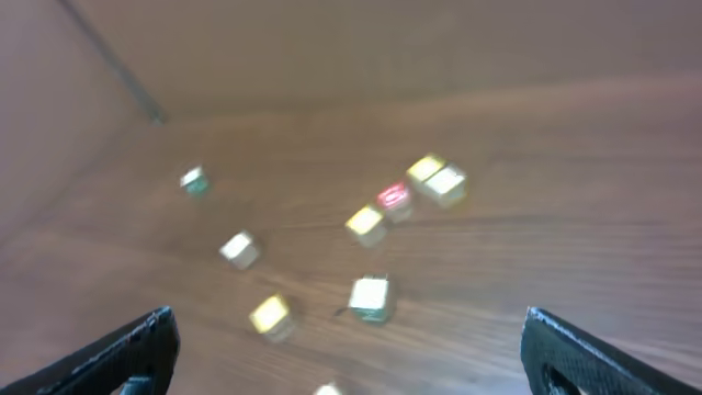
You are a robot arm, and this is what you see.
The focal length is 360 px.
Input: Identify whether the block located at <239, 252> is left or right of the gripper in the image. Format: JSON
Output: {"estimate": "left"}
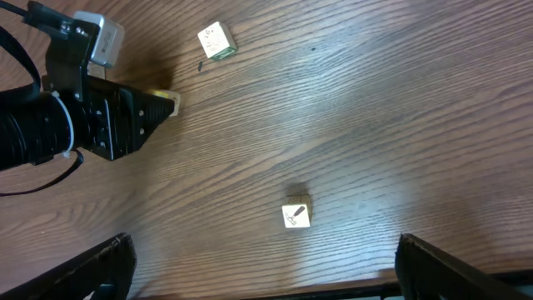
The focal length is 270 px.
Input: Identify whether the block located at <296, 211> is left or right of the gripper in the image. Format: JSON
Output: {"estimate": "right"}
